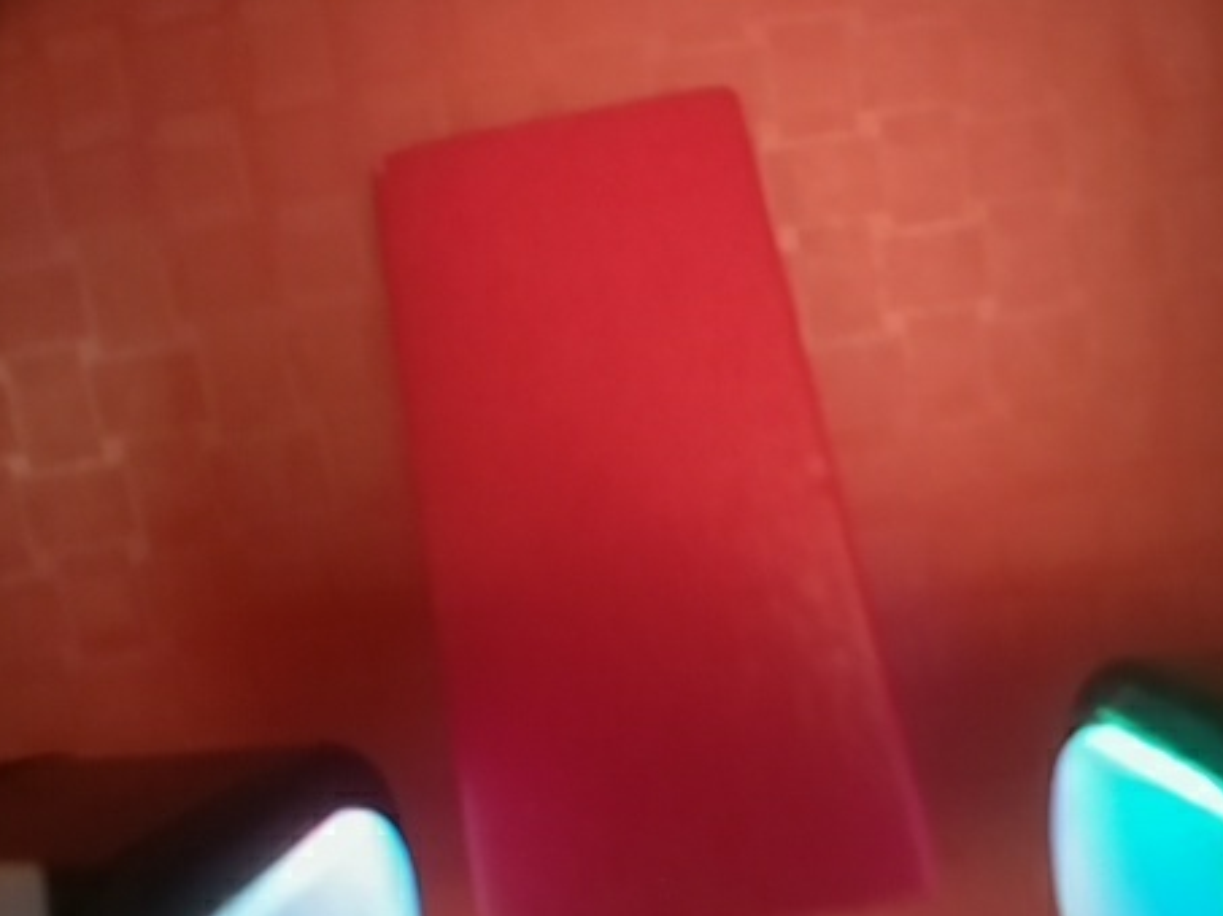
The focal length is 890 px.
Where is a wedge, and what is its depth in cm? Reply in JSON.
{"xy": [635, 525], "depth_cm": 6.0}
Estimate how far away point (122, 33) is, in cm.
6.6
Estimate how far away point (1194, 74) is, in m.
0.08
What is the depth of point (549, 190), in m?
0.07
